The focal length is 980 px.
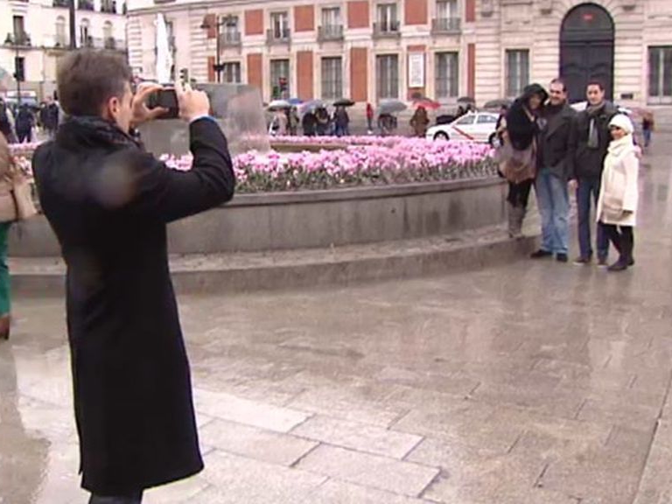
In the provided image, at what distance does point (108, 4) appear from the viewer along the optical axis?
77064 mm

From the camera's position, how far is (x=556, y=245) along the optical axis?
31.2 feet

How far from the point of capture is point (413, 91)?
5002cm

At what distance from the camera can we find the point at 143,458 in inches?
110

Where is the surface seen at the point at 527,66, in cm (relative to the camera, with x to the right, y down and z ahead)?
(927, -902, 4744)

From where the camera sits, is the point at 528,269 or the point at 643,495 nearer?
the point at 643,495

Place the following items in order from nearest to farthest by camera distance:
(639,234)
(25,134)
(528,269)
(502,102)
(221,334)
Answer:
(221,334)
(528,269)
(639,234)
(25,134)
(502,102)

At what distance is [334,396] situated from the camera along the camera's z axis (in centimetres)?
526

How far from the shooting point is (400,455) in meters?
4.41

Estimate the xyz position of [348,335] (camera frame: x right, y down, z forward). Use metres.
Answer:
(0.09, 0.56, 6.62)

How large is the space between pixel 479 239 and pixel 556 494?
583 cm

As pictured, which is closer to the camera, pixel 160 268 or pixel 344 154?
pixel 160 268

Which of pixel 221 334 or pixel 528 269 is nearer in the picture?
pixel 221 334

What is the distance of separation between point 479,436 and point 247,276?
11.9ft

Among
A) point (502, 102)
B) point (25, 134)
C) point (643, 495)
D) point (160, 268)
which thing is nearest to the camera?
point (160, 268)

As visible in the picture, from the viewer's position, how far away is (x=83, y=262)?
281cm

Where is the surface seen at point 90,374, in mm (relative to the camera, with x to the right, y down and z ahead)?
(-705, 351, 2815)

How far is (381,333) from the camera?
21.9ft

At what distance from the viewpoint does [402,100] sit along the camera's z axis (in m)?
50.1

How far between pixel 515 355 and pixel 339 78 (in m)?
47.5

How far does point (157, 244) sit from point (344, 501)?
1.57 meters

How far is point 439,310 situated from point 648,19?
4149 cm

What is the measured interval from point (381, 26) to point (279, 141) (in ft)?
114
